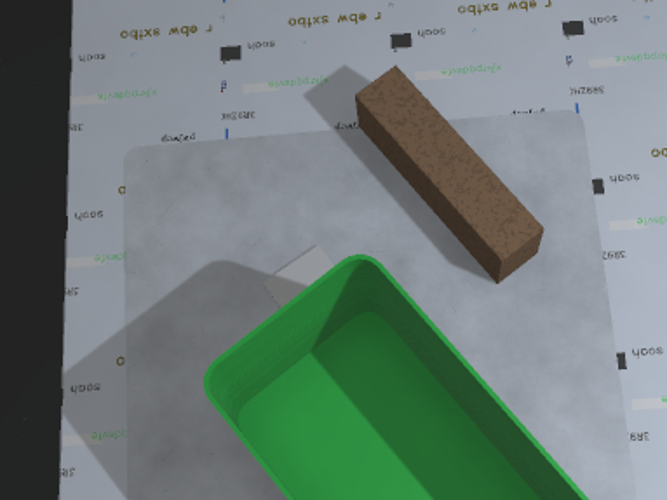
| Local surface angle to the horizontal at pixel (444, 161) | 0 degrees |
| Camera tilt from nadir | 21 degrees |
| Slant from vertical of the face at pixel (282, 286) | 90 degrees |
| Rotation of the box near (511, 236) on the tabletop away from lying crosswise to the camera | 52 degrees |
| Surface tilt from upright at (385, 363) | 90 degrees |
